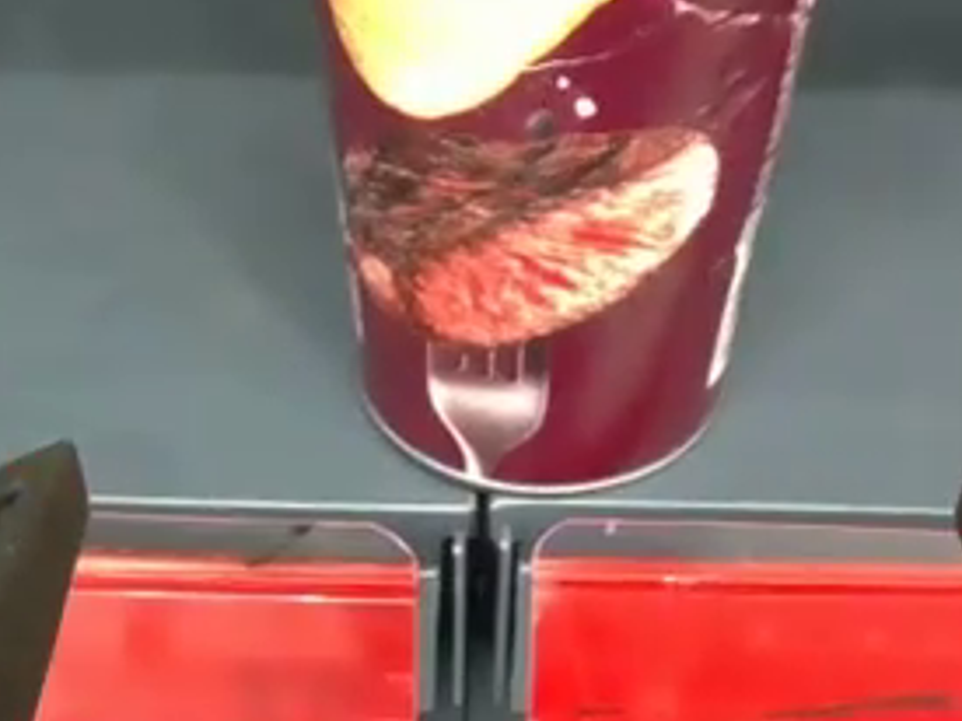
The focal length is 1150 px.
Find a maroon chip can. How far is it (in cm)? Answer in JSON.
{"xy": [578, 169], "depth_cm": 14.8}
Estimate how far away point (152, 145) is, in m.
0.259
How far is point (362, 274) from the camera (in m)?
0.181
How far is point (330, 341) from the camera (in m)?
0.218
